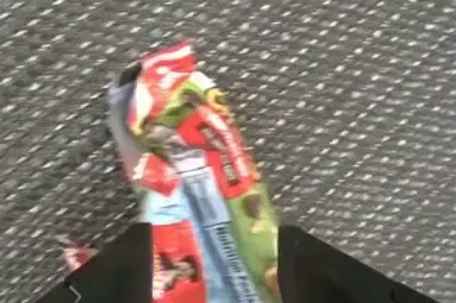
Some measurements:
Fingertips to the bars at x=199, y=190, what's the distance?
I'd put it at 3.2 cm.
